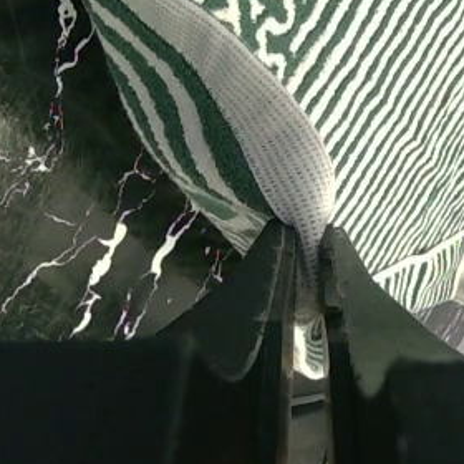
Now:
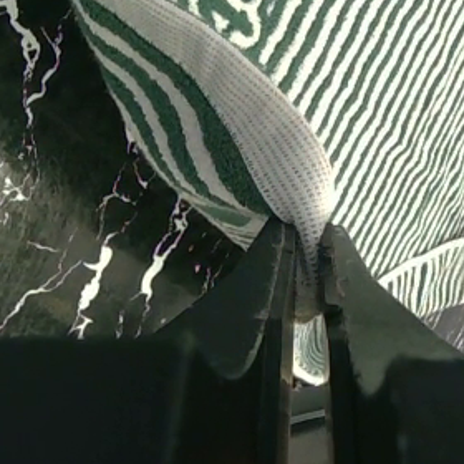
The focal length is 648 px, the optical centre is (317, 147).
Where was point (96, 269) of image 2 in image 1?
[110, 245]
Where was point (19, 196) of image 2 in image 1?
[41, 166]
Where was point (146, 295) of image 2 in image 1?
[155, 274]
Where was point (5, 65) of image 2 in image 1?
[40, 31]
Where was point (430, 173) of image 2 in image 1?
[439, 170]
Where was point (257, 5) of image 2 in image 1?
out of view
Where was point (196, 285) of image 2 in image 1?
on the gripper
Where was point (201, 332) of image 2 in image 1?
on the gripper
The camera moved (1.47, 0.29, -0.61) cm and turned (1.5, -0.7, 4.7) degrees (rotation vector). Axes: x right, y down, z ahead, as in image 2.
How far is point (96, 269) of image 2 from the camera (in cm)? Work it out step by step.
Match in image 1: (110, 245)
Lens distortion: small
Without the rotation = (110, 245) rotated by (-1.5, 0.7, -4.7) degrees = (127, 278)
Disparity in x = 127 − 96 = 31 px
Pixels from centre = 127 − 317 = -190 px
Depth = (focal length × move right − pixels from centre × move ahead) ÷ disparity = (648 × 1.47 − (-190) × (-0.61)) ÷ 31 = (952.56 − 115.9) ÷ 31 = 836.66 ÷ 31 = 27.0 cm
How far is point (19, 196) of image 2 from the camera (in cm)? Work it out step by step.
Match in image 1: (41, 166)
Lens distortion: small
Without the rotation = (41, 166) rotated by (-1.5, 0.7, -4.7) degrees = (53, 205)
Disparity in x = 53 − 19 = 34 px
Pixels from centre = 53 − 317 = -264 px
Depth = (focal length × move right − pixels from centre × move ahead) ÷ disparity = (648 × 1.47 − (-264) × (-0.61)) ÷ 34 = (952.56 − 161.04) ÷ 34 = 791.52 ÷ 34 = 23.3 cm
